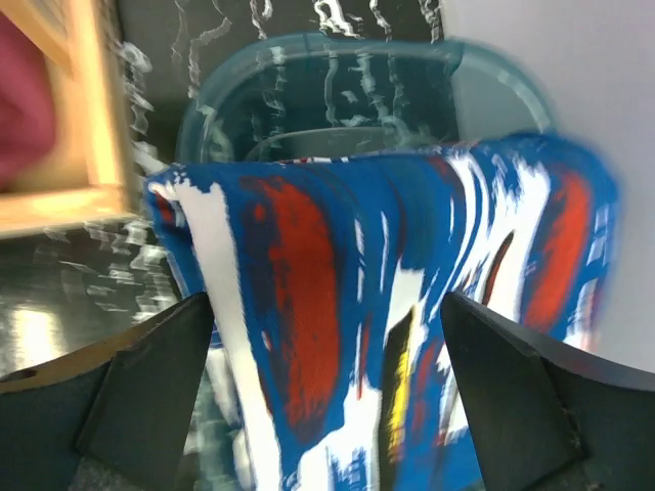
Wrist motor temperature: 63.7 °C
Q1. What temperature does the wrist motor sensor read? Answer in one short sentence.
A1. The wrist motor reads 63.7 °C.

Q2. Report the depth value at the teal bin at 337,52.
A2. around 23.4cm

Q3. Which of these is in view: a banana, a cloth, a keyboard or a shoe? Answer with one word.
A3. Cloth

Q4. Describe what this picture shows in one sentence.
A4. Two dark gripper fingers are at a blue cloth with red, white, black and yellow streaks, above a dark teal bin on a black surface with white marbled veins.

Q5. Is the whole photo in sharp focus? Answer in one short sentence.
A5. No, parts of it are blurry, especially towards the edges.

